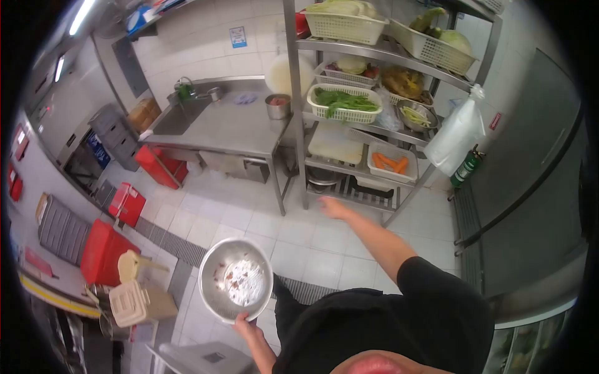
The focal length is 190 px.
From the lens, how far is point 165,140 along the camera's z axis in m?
1.278

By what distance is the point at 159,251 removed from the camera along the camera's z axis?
1.607m

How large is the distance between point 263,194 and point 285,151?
1.649 ft

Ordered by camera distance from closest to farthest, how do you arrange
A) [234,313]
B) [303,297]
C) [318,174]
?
[234,313] < [303,297] < [318,174]

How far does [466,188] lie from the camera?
1479mm

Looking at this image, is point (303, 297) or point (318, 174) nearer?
point (303, 297)

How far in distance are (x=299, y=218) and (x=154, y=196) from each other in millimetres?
1835

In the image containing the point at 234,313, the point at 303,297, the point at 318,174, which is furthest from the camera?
the point at 318,174

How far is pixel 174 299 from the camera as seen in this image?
4.350 ft

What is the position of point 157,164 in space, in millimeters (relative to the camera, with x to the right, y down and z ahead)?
(-1601, -317, 1691)

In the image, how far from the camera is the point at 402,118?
2.764 feet

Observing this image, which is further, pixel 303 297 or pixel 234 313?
pixel 303 297

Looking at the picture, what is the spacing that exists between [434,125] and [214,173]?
82.18 inches

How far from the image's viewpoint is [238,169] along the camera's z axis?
1274 millimetres

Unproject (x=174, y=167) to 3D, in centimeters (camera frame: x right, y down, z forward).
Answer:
(-141.3, -28.4, 179.8)

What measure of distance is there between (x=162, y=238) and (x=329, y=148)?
6.495ft

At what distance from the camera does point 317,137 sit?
1226mm

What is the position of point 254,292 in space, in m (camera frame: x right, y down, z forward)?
(-0.164, 0.350, 0.602)

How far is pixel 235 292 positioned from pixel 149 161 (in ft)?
6.173

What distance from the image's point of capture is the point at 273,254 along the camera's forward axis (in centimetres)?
176.6

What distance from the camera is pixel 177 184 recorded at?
1.989m

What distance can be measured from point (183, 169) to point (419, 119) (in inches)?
89.55
